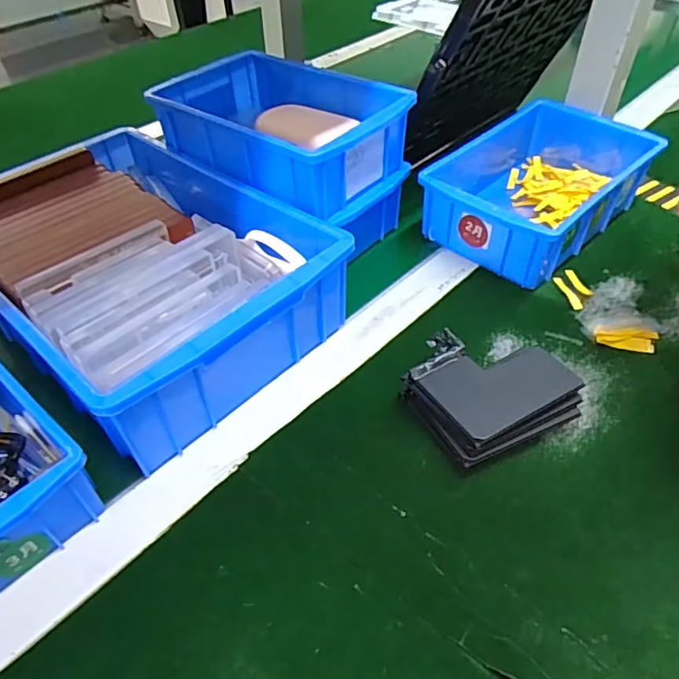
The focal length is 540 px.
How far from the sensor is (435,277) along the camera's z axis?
1.549ft

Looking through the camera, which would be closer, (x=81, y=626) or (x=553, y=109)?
(x=81, y=626)

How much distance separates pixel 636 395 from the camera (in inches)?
14.72

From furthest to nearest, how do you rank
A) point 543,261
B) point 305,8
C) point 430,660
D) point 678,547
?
point 305,8 > point 543,261 > point 678,547 > point 430,660

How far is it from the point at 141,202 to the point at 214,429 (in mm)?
196

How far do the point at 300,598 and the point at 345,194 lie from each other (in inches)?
11.79

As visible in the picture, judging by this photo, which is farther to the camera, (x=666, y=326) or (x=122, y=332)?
(x=666, y=326)

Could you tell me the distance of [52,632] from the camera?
0.888 feet

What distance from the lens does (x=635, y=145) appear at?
51.2cm

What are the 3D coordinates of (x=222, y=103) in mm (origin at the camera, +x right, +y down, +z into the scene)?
(-111, -220, 524)

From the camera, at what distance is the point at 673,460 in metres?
0.334

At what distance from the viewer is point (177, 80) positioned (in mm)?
483

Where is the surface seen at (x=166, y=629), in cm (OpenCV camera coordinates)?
(-9.2, 15.4, 27.1)

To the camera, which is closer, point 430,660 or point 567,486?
point 430,660

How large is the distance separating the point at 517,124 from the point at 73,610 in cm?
55.5

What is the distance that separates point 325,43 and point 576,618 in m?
0.973

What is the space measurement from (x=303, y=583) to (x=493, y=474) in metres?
0.134

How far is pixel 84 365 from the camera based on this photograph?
0.998 feet

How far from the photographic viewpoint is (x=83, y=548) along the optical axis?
30.4 centimetres

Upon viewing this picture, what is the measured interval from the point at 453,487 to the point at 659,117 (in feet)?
1.942

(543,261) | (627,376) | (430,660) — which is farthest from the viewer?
(543,261)

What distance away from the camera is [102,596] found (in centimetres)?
28.6

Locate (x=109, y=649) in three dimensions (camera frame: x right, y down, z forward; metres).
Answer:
(-0.120, 0.162, 0.265)
